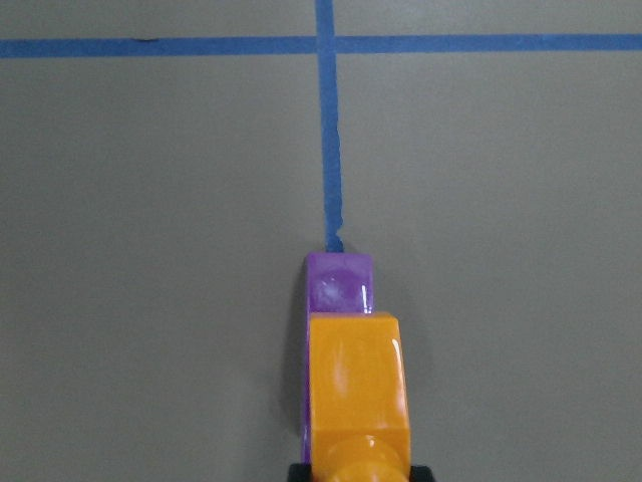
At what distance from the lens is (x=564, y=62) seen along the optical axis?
0.262 meters

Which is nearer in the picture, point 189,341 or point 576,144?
point 189,341

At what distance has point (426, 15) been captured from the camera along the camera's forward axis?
25.8 cm

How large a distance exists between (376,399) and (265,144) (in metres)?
0.149

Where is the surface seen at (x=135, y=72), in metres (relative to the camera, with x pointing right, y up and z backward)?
(-0.099, 0.088, -0.245)

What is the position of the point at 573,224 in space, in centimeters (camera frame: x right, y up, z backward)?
(13.8, 0.8, -25.4)

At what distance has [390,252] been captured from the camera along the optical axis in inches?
9.70

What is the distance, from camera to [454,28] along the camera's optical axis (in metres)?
0.259

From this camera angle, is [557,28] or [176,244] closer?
[176,244]

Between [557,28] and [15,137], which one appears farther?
[557,28]

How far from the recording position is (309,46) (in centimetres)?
25.3

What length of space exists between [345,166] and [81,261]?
5.69 inches

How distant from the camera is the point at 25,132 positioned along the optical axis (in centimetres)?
23.9

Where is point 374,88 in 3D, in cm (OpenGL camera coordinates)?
(2.9, 8.2, -25.3)

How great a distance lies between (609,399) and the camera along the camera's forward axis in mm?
248

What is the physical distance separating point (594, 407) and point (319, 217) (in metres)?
0.178

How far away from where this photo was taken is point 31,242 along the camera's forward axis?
0.235 m

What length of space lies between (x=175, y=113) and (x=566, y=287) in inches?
9.03

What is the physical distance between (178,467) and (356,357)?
13.2cm

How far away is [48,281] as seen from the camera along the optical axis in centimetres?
23.4

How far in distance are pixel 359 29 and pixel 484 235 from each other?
0.432ft
